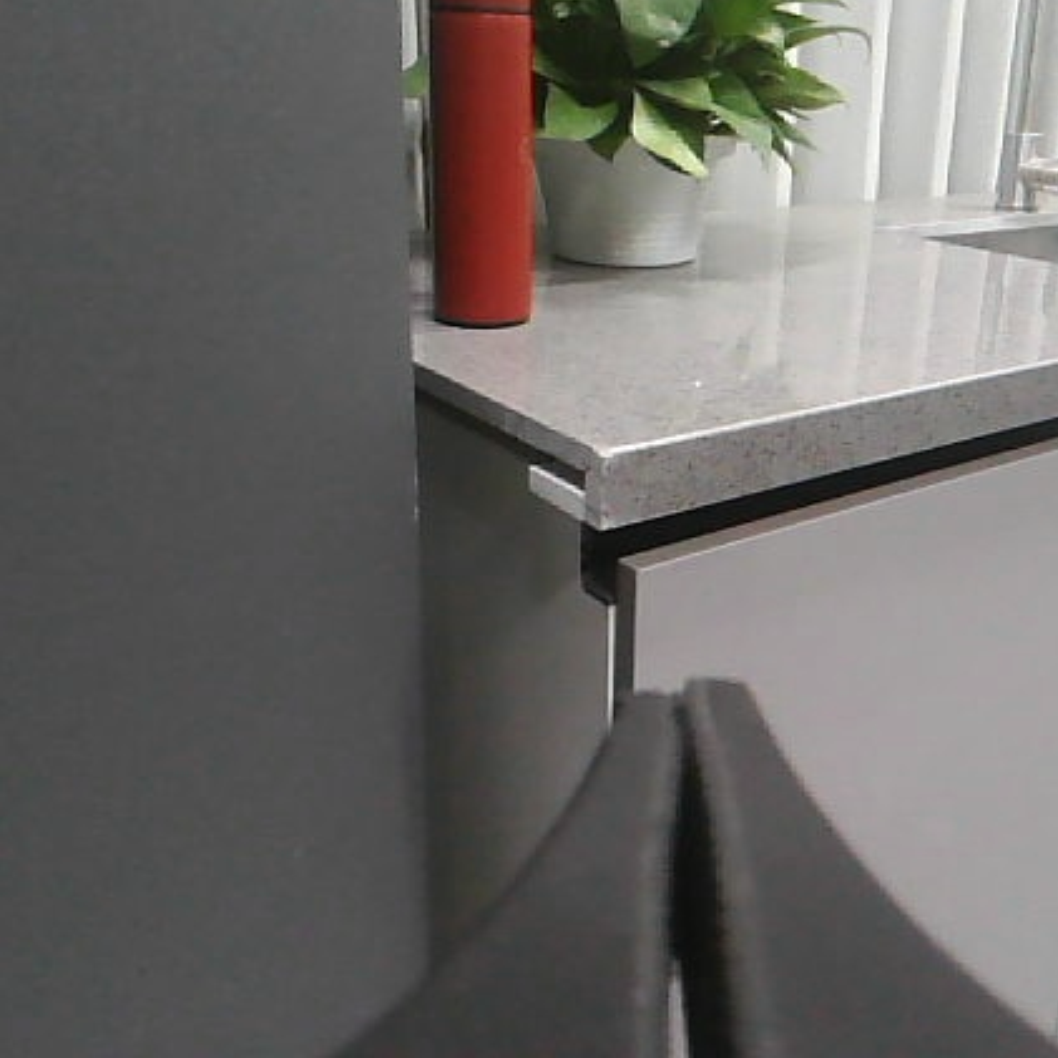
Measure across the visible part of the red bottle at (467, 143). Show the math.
Actual size: about 7.4 cm
Endpoints: (430, 143), (534, 143)
Size in pixels = 534 - 430 = 104 px
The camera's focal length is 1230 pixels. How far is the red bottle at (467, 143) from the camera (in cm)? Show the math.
Distance from the camera = focal length * actual size / size in pixels = 1230 * 7.4 / 104 = 87.5 cm
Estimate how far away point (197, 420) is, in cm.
53.7
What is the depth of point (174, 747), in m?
0.57
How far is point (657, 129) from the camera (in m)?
1.10
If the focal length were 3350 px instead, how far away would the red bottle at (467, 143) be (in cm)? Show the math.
Distance from the camera = focal length * actual size / size in pixels = 3350 * 7.4 / 104 = 238.4 cm
